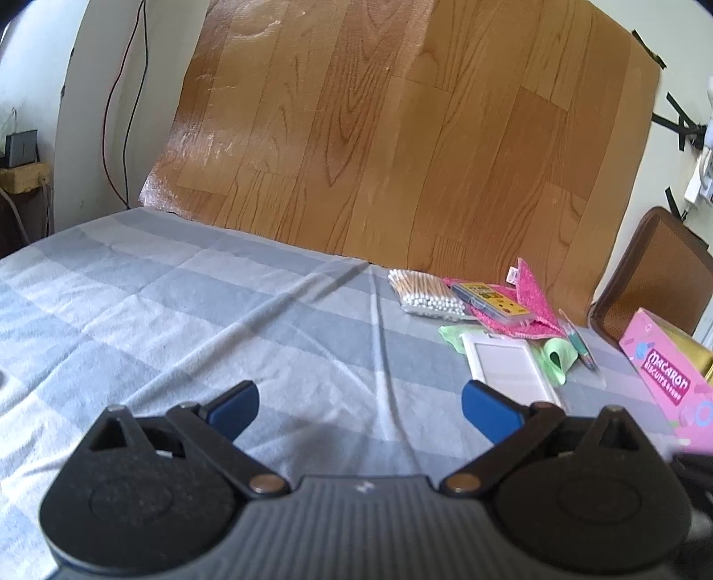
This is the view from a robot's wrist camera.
Q1. From the camera's point of view, how much farther is the pink cloth at pixel <530, 298> than the white case at pixel <508, 366>?
A) 147 mm
B) 267 mm
A1. A)

Q2. Which is further into the scene, the green cloth at pixel <557, 357> or the yellow box at pixel <493, 300>?
A) the yellow box
B) the green cloth
A2. A)

Q3. Tell me the distance between the yellow box at pixel <493, 300> and the green cloth at pixel <557, 357>.
A) 15 mm
B) 94 mm
C) 51 mm
D) 28 mm
A3. B)

